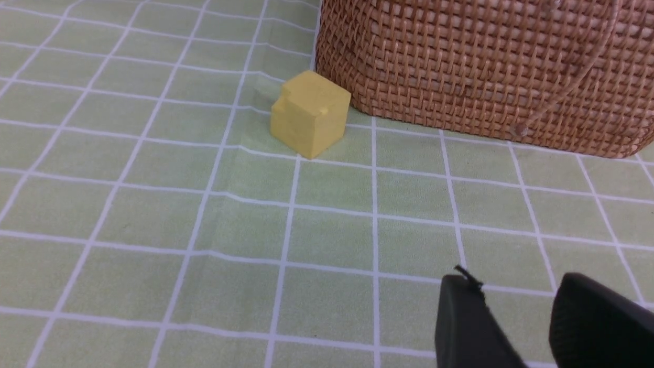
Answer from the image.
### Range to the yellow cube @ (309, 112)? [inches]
10.9

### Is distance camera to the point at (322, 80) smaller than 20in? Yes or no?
yes

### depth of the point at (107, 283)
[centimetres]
22.3

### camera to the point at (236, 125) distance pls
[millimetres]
311

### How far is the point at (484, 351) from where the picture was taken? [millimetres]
79

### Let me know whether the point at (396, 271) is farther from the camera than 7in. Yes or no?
yes

